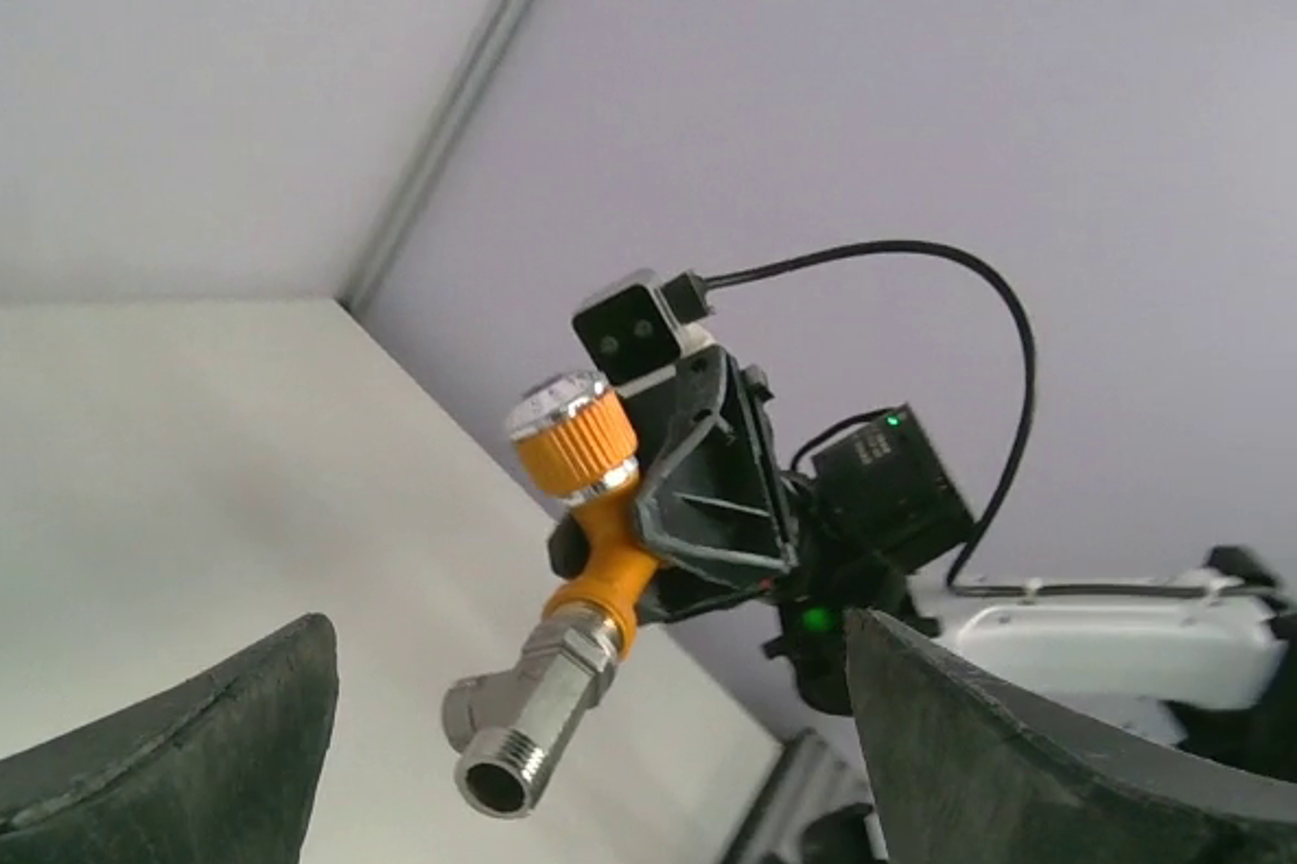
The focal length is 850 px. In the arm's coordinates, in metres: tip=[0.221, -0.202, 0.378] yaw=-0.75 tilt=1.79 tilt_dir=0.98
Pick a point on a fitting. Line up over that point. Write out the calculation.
Fitting: at (526, 729)
Where the gripper would land: below the picture
Gap right in the picture ≈ 0.017 m
Gap up in the picture ≈ 0.026 m
Picture right, in the arm's axes = (cos(yaw), sin(yaw)) = (cos(-0.75), sin(-0.75)) = (0.732, -0.682)
Picture up, in the arm's axes = (-sin(yaw), cos(yaw)) = (0.682, 0.732)
Move = gap right · picture right + gap up · picture up = 0.017 · (0.732, -0.682) + 0.026 · (0.682, 0.732) = (0.030, 0.007) m
Goal = tip + move = (0.221, -0.202) + (0.030, 0.007) = (0.251, -0.195) m
Distance to move = √(0.030² + 0.007²) = 0.031 m
Lined up already (within 0.02 m)? 0.031 ≥ 0.02, so no
